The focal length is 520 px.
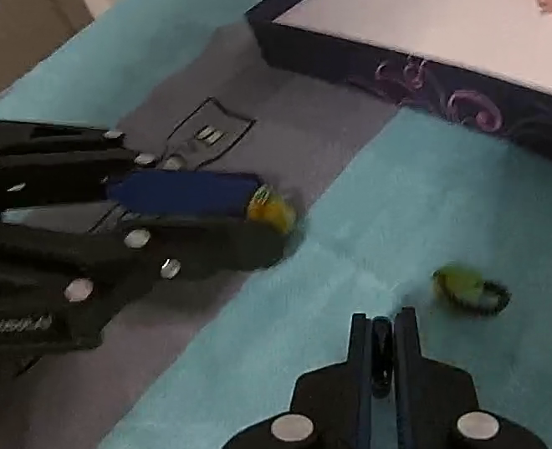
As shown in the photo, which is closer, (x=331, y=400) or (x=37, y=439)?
(x=331, y=400)

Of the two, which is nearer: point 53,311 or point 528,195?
point 53,311

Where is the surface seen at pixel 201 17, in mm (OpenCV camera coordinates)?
(-62, -155, 366)

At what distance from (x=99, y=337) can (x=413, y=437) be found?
94 millimetres

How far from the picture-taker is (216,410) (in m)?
0.155

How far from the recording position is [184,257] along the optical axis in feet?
0.520

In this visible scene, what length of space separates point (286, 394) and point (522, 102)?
0.119 metres

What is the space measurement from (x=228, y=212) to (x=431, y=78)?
0.090 meters

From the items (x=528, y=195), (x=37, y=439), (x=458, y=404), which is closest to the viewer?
(x=458, y=404)

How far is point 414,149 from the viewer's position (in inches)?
7.48

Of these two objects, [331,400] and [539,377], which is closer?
[331,400]

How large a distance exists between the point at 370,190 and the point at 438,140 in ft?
0.110

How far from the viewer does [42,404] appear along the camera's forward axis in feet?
0.613

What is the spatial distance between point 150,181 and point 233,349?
0.220 feet

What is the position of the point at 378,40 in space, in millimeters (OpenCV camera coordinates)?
(50, -93, 244)

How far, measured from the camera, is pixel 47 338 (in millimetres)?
122

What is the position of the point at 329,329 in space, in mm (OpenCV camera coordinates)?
(16, 33, 157)

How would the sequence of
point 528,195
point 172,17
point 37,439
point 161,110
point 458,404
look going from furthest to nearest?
point 172,17 → point 161,110 → point 37,439 → point 528,195 → point 458,404

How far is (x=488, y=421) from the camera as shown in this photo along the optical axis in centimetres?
7.4

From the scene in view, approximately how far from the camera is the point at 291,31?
23.0cm

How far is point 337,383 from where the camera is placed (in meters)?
0.094

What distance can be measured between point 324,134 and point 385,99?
31mm

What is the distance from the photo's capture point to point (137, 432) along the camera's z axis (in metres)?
0.161
